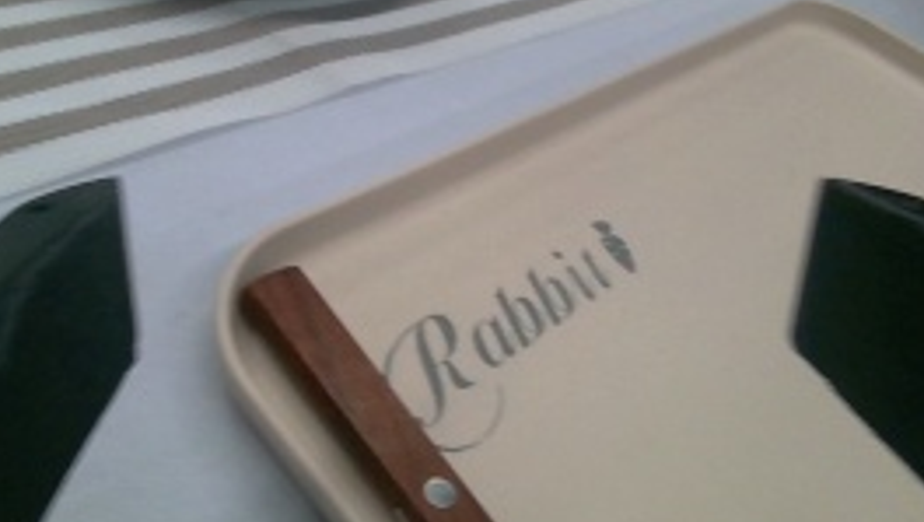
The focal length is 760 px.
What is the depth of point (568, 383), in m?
0.188
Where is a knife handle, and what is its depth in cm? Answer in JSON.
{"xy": [397, 436], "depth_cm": 15.4}
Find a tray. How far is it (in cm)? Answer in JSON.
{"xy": [768, 134], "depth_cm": 29.9}
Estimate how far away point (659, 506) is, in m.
0.170
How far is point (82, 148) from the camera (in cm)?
20.8
